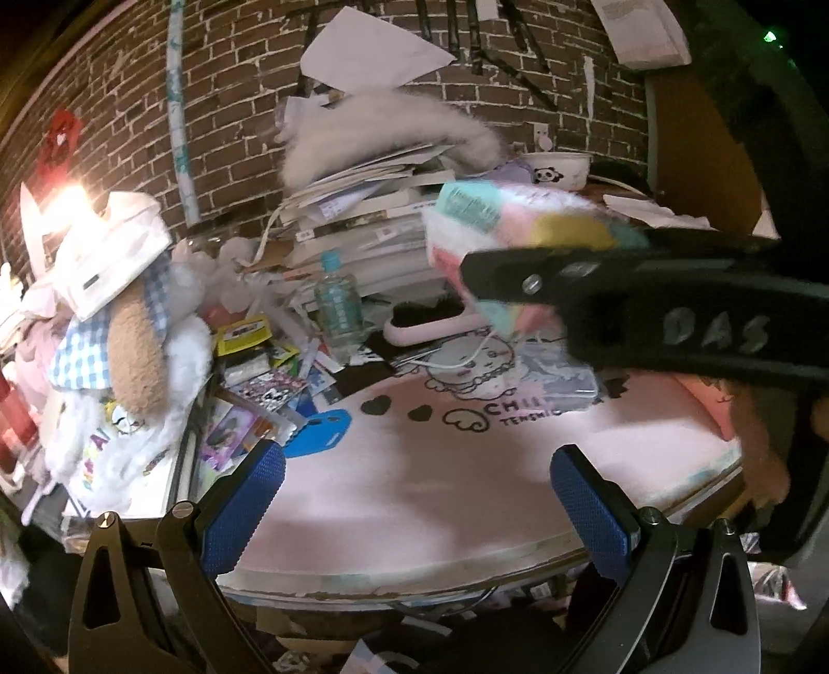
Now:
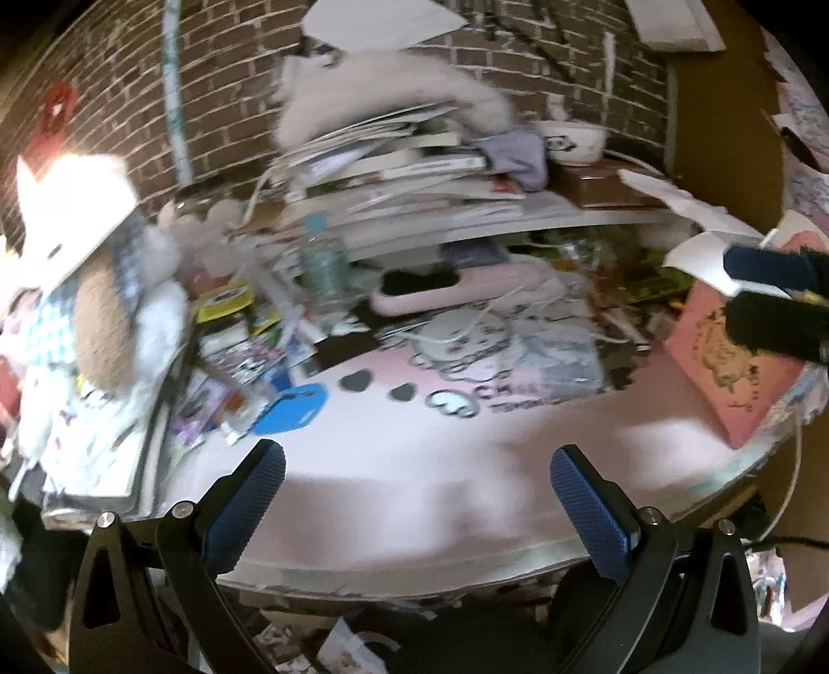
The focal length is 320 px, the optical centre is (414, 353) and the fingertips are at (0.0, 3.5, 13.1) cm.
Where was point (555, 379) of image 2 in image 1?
[556, 393]
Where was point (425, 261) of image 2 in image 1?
[431, 293]
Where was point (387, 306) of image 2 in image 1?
[398, 337]
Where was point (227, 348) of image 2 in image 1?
[250, 379]
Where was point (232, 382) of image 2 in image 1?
[260, 410]
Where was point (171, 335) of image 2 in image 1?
[199, 366]
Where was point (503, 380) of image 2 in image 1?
[509, 397]
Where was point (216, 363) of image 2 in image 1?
[241, 392]
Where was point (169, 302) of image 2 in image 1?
[195, 334]
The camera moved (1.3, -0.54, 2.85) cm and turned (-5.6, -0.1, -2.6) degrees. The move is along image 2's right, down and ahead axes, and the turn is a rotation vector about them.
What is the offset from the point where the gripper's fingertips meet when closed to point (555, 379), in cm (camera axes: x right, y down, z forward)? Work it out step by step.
Same point in image 1: (556, 393)
Lens distortion: too large to triangulate
Depth ≈ 25.4 cm
Right of the camera ≈ 12.1 cm
Down from the camera ≈ 2.2 cm
Offset = (right, down, depth) - fingertips = (12.1, 2.2, 25.4) - (0.0, 3.5, 13.1) = (12.1, -1.3, 12.3) cm
Between the fingers? no
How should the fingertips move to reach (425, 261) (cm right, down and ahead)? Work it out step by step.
Same point in image 1: (431, 293)
Lens distortion: too large to triangulate
Depth ≈ 31.6 cm
Right of the camera ≈ 1.1 cm
Down from the camera ≈ -9.5 cm
Offset = (right, down, depth) - fingertips = (1.1, -9.5, 31.6) - (0.0, 3.5, 13.1) = (1.1, -13.0, 18.5) cm
Between the fingers? no
